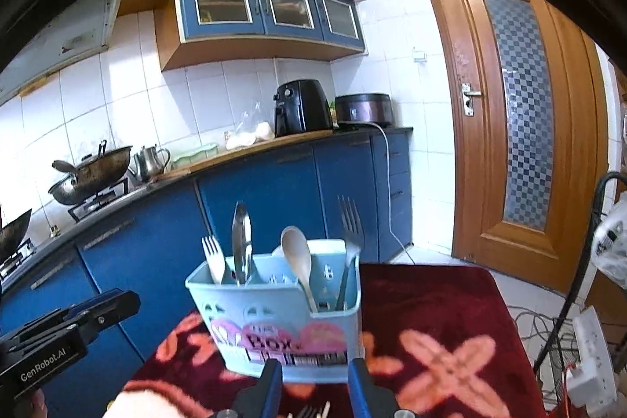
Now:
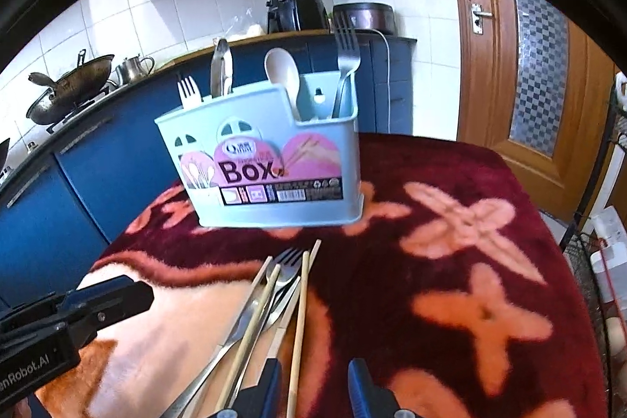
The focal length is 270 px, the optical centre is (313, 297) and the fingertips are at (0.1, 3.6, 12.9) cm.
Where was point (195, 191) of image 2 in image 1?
[223, 345]
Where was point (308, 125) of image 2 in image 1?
[320, 317]
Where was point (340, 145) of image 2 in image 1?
[346, 330]
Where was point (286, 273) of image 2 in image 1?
out of view
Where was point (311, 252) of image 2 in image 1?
[323, 414]
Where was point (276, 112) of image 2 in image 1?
[294, 306]
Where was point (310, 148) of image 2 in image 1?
[321, 333]
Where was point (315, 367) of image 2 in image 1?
out of view
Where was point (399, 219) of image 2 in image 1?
[393, 375]
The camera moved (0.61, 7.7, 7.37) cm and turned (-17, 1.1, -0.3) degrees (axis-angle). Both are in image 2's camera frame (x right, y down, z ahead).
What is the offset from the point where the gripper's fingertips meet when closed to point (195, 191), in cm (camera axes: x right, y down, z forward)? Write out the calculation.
Same point in image 1: (223, 345)
Lens distortion: too large to triangulate
Estimated depth: about 25.4 cm
Right of the camera: about -12.7 cm
Down from the camera: about -11.4 cm
From the fingertips = (right, down, depth) - fingertips = (-12.7, -11.4, 25.4) - (0.1, 3.6, 12.9) = (-12.8, -15.0, 12.5) cm
Would the fingertips close on that exact spot? no
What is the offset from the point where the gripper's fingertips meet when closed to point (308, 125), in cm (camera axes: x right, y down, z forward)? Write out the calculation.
Same point in image 1: (320, 317)
Lens distortion: too large to triangulate
Estimated depth: about 18.1 cm
Right of the camera: about -0.4 cm
Down from the camera: about -13.5 cm
From the fingertips = (right, down, depth) - fingertips = (-0.4, -13.5, 18.1) - (0.1, 3.6, 12.9) = (-0.5, -17.1, 5.2) cm
Would the fingertips close on that exact spot? no
